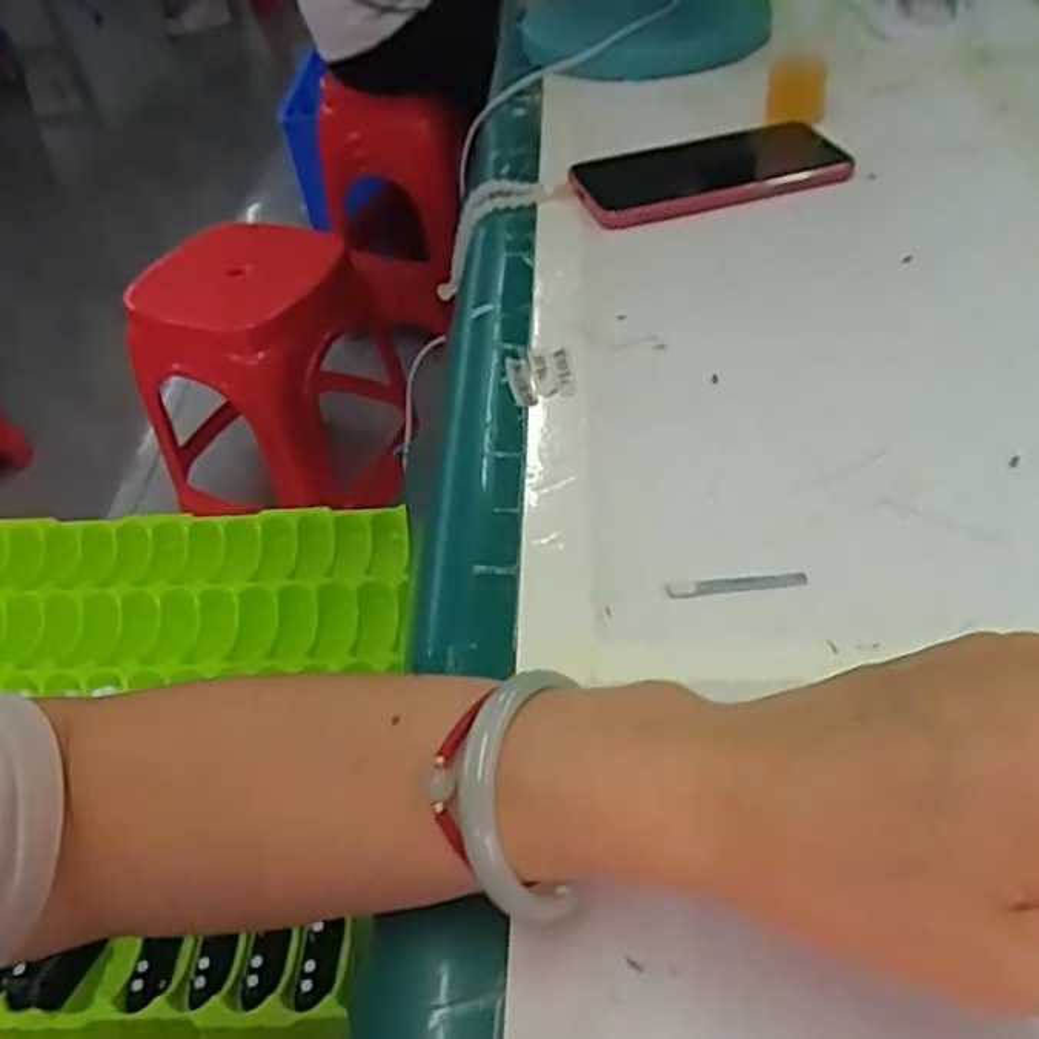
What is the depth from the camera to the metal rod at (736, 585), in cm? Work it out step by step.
Opposite edges: (665, 592), (808, 578)
Physical span parallel to the image plane ≈ 5.1 cm
Span in the image = √((808 − 665)² + (592 − 578)²) = 144 px
Focal length ≈ 880 px
Distance = focal length × physical span ÷ span in the image = 880 × 5.1 ÷ 144 = 31.2 cm
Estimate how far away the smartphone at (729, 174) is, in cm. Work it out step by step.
Opposite edges: (580, 200), (840, 148)
Physical span parallel to the image plane ≈ 16.0 cm
Span in the image = √((840 − 580)² + (200 − 148)²) = 265 px
Distance = focal length × physical span ÷ span in the image = 880 × 16.0 ÷ 265 = 53.1 cm
